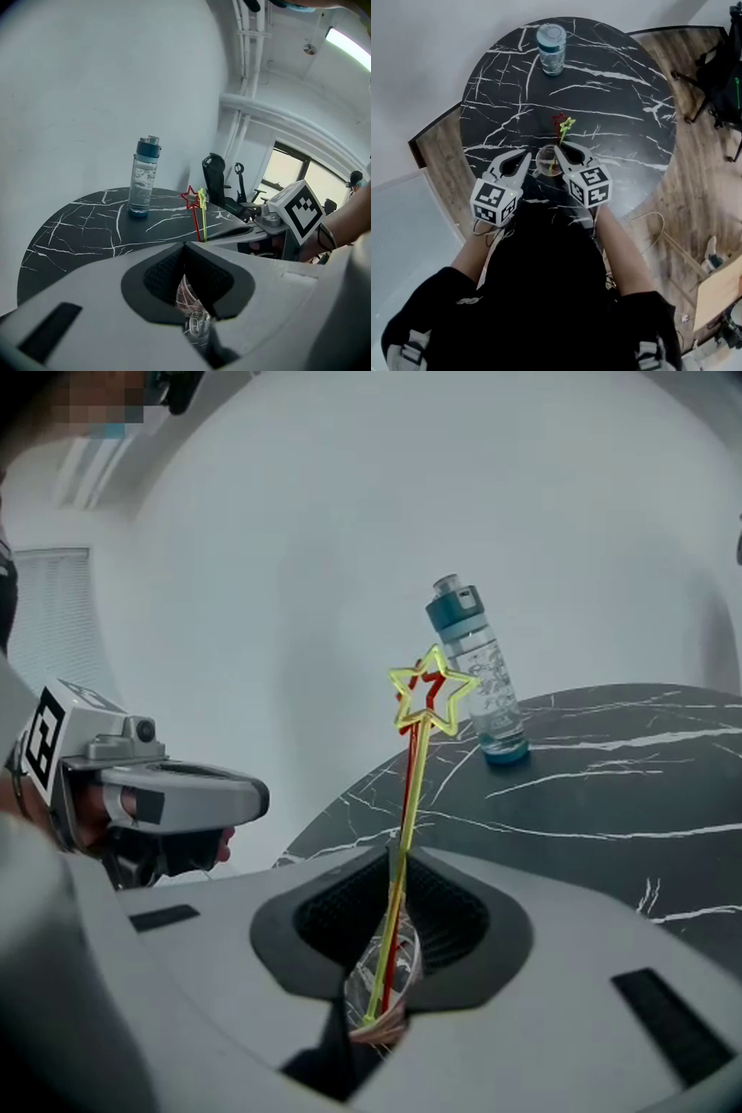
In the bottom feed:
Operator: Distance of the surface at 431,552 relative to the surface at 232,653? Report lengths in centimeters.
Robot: about 69 cm
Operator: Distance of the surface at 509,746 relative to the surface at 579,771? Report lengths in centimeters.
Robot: about 10 cm
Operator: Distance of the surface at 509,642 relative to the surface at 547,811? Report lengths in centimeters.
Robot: about 49 cm
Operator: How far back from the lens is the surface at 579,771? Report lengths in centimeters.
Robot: about 19 cm
